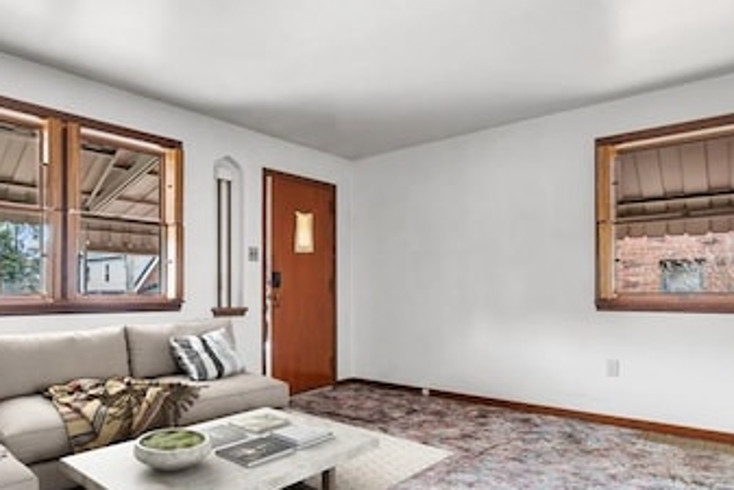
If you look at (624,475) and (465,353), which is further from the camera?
(465,353)

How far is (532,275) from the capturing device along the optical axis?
16.9 ft

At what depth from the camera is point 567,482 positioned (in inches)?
132

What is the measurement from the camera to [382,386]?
5.98 metres

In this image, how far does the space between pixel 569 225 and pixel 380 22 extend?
2.68 m

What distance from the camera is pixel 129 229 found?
4.05 meters

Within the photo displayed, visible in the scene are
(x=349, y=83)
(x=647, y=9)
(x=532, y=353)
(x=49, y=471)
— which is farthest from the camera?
(x=532, y=353)

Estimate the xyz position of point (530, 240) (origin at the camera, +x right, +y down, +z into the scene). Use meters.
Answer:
(1.36, -0.04, 5.18)

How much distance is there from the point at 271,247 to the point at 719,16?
362cm

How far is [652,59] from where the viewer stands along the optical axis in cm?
399

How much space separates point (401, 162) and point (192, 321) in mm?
2867

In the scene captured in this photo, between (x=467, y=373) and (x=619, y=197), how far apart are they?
2.04 meters

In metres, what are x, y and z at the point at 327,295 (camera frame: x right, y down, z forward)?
(-0.49, 0.55, 5.91)

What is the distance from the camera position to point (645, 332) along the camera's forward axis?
4652mm

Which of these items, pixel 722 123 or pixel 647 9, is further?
pixel 722 123

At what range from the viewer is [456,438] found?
411 cm

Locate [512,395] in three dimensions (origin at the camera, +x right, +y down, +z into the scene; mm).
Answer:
(1234, 1363, 5236)

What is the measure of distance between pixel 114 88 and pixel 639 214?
422 cm

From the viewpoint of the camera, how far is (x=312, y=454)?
2546 mm

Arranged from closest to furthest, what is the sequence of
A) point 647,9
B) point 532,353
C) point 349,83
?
point 647,9
point 349,83
point 532,353

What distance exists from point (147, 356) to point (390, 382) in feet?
9.94

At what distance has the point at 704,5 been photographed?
3.25 meters

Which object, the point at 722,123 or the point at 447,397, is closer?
the point at 722,123
